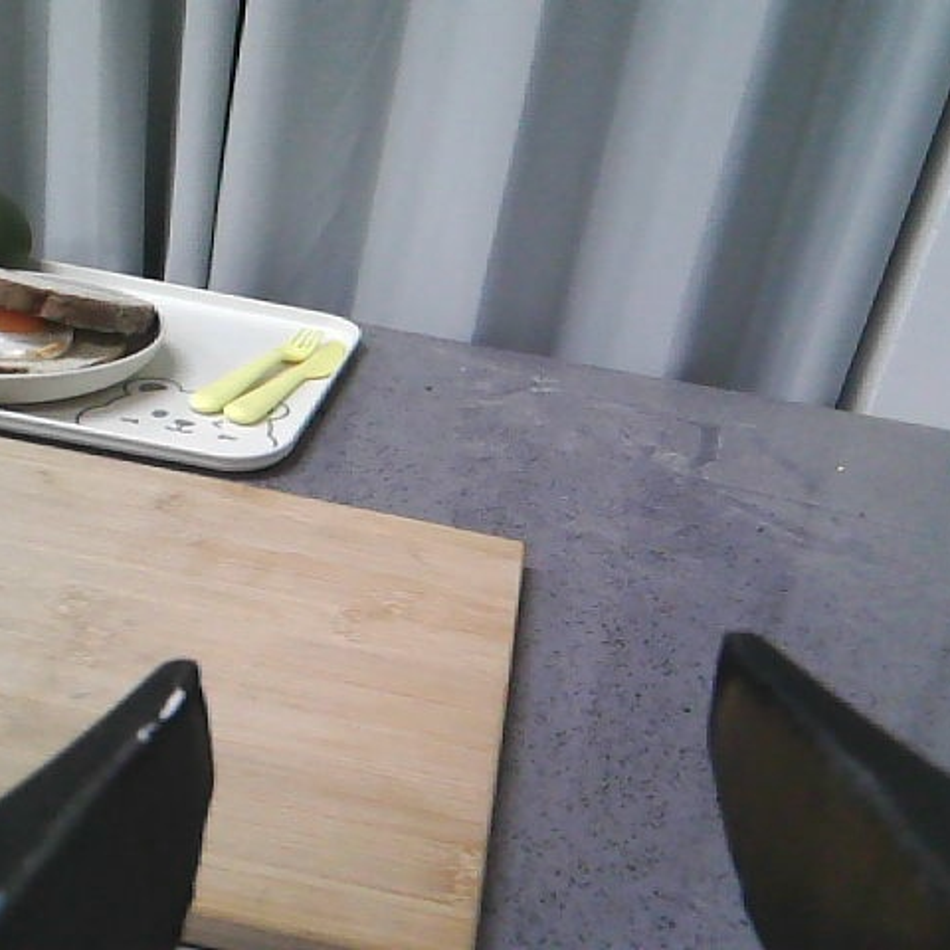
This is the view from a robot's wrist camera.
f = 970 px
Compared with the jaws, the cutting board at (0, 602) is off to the left.
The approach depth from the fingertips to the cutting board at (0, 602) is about 23.7 centimetres.
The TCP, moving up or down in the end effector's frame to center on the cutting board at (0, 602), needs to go 11.8 centimetres down.
